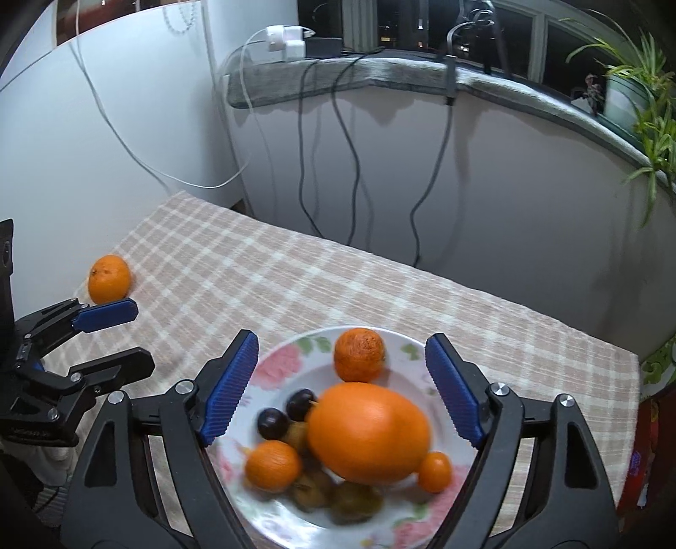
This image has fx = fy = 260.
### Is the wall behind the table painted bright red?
No, the wall is a pale whitish-grey.

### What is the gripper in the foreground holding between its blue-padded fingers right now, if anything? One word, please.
Nothing

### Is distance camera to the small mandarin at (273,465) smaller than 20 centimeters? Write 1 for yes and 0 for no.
1

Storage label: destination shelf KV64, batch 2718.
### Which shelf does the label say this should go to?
Shelf KV64

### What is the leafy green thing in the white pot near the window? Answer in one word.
Plant

